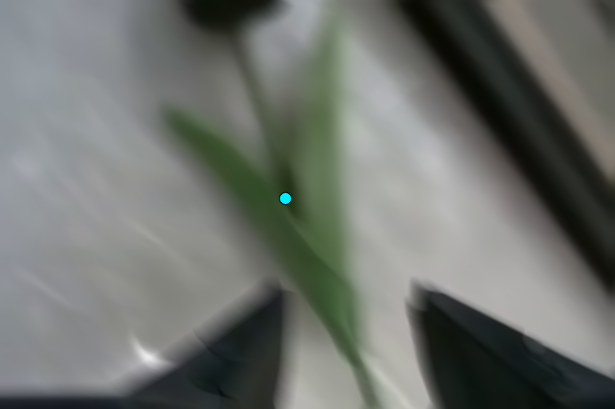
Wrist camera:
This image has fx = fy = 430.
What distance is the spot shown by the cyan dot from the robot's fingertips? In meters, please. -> From the fingertips, the distance to the spot shown by the cyan dot comes to 0.049m.
